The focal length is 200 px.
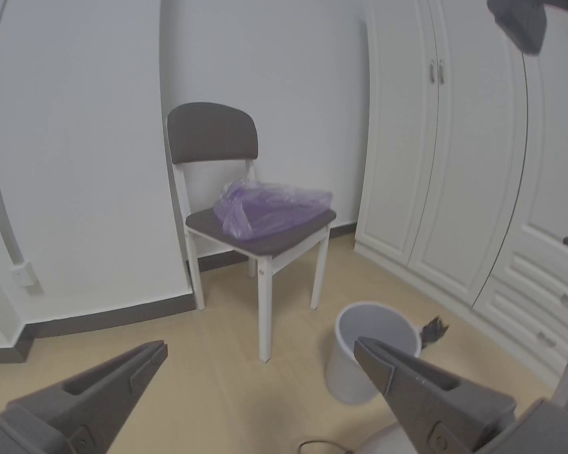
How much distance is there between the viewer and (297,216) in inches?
21.93

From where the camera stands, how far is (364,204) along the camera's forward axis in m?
1.232

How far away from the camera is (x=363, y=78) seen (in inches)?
47.39

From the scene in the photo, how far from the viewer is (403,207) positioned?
3.311ft

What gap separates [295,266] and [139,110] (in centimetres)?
102.4

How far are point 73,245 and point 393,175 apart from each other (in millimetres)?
1449

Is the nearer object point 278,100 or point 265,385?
point 265,385

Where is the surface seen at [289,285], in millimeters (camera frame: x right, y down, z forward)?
(33, 289, 996)

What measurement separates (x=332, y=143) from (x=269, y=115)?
45.4 centimetres

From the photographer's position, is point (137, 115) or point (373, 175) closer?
point (137, 115)

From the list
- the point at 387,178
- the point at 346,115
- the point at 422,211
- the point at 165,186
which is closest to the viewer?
the point at 165,186

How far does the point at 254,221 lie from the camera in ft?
1.619

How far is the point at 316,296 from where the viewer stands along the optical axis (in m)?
0.829

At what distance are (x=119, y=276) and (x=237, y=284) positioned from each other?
542mm

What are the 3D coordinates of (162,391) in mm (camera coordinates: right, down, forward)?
(-355, 498, 433)

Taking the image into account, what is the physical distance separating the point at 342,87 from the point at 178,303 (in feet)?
4.936

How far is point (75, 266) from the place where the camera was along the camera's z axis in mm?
495

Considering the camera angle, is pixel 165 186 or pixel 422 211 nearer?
pixel 165 186

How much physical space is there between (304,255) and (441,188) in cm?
83.0

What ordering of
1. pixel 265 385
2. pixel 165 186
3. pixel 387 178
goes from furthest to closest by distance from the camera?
pixel 387 178, pixel 165 186, pixel 265 385

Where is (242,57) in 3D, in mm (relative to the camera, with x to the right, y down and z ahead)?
(-172, -828, 816)

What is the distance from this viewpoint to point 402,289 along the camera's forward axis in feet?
3.219

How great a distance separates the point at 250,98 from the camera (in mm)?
909
